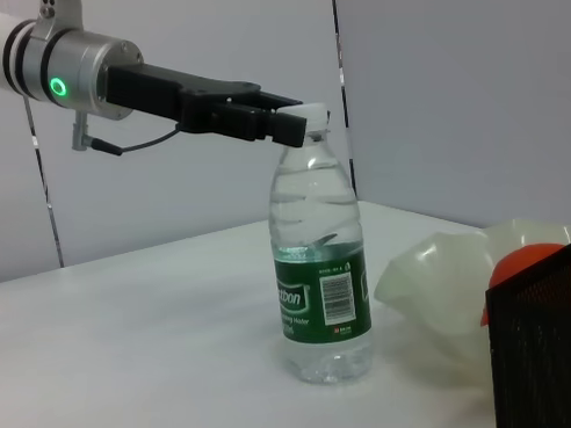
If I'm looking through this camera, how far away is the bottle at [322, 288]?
approx. 43.5 centimetres
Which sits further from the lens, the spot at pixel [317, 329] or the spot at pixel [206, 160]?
the spot at pixel [206, 160]
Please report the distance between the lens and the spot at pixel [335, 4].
approx. 92.3 centimetres
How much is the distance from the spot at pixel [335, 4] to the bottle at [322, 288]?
approx. 58.5 centimetres
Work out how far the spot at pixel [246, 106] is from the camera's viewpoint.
approx. 43.6 centimetres
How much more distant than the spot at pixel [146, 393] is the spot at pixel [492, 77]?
approx. 22.9 centimetres
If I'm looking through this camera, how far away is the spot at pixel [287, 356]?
approx. 47.4 centimetres
